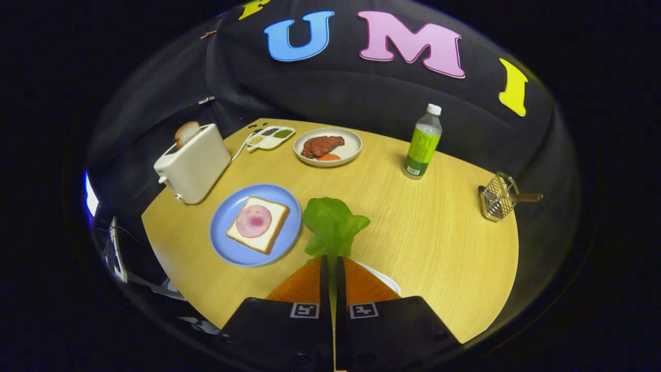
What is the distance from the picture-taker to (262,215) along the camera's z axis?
0.999 ft

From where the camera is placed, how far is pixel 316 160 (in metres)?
0.418

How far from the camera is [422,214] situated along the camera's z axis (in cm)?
32.4

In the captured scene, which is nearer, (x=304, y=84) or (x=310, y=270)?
(x=310, y=270)

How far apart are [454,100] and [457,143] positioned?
19.3cm

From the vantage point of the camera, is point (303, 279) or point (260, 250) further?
point (260, 250)

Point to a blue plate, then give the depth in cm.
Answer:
[224,242], 27.2 cm

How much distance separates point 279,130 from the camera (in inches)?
23.20

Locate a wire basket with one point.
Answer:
(498,197)

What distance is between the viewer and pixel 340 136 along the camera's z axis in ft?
1.696

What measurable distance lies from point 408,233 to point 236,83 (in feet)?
3.649

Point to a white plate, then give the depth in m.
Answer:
(351,150), 0.485 m

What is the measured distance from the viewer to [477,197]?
344mm

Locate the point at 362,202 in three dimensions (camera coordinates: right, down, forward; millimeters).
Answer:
(59, 23, 354)

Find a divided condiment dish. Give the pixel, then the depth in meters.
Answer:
(271,138), 0.541 meters

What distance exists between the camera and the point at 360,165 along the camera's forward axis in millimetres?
440

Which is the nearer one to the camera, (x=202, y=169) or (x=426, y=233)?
(x=426, y=233)

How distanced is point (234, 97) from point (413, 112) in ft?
3.170

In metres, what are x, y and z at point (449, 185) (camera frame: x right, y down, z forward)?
(0.306, -0.023, 0.378)

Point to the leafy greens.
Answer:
(332, 225)

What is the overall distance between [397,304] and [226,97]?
1.194 m

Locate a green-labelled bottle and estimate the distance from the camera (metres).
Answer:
[423,143], 0.313 metres

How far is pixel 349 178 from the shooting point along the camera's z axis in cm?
40.6
